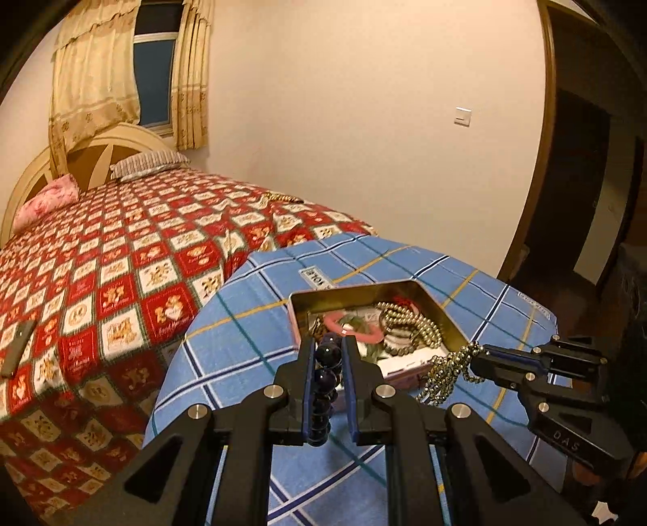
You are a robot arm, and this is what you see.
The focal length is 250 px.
Next: the red patterned quilt at column 121, row 259 or the blue checked cloth at column 251, row 336, which is closer to the camera?
the blue checked cloth
The point at column 356, row 179 is it farther from camera than the open metal tin at column 441, row 316? Write 1 for yes and 0 for no.
1
How far away does the point at column 192, row 139 sit from the point where this was shot?
approx. 65.8 in
What's the straight distance from the red patterned quilt at column 121, row 259 over to the open metal tin at column 441, row 316?
approx. 24.8 in
